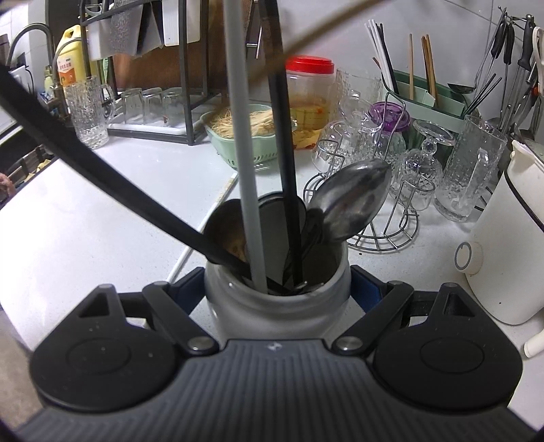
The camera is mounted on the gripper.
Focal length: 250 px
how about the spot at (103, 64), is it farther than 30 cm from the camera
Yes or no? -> yes
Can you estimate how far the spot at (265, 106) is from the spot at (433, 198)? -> approx. 33.9 cm
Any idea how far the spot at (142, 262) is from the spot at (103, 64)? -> approx. 55.0 cm
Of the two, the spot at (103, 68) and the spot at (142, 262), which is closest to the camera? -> the spot at (142, 262)
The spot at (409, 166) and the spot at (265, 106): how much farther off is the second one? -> approx. 15.3 cm
